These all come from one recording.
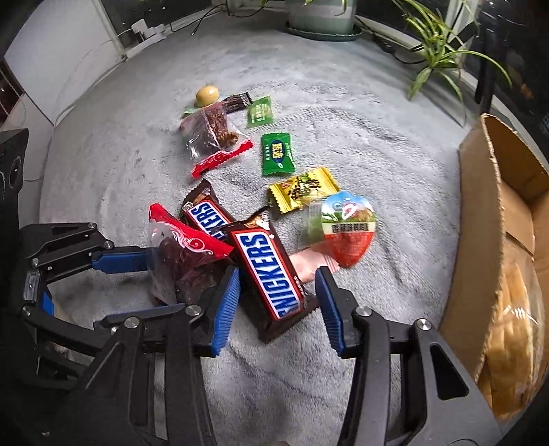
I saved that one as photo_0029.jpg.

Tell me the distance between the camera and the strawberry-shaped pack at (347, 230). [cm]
12.8
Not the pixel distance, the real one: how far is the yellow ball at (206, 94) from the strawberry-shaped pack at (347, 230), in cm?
20.5
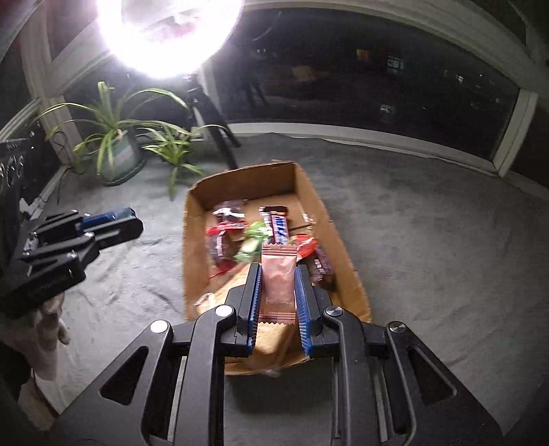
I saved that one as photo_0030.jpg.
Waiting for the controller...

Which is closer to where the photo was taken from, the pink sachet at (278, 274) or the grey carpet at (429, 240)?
pink sachet
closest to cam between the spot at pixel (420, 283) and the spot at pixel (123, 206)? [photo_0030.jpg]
spot at pixel (420, 283)
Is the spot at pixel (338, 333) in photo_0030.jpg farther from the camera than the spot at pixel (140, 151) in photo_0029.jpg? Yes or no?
no
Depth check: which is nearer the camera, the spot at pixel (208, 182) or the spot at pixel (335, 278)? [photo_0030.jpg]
spot at pixel (335, 278)
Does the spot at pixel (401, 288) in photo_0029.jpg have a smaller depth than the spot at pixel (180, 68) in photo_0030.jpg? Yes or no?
yes
